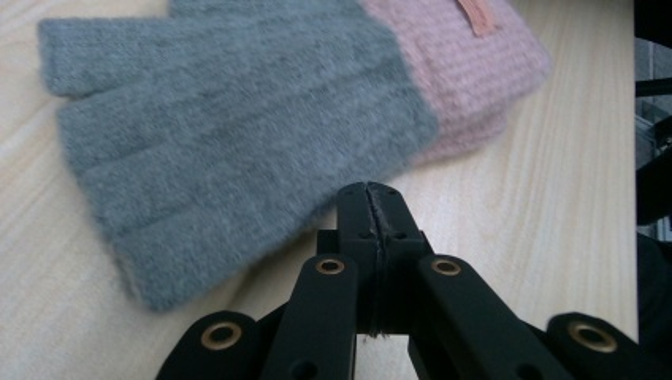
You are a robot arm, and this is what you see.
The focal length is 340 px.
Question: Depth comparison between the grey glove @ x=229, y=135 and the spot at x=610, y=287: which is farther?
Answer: spot at x=610, y=287

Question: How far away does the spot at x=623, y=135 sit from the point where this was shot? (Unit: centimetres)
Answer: 17.5

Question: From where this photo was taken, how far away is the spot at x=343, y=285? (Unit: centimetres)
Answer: 6.2

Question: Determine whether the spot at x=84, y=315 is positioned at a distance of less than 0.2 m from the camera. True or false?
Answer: True.

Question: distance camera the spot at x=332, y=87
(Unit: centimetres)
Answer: 11.4

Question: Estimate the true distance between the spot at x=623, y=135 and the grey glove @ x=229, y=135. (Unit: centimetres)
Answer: 19.4

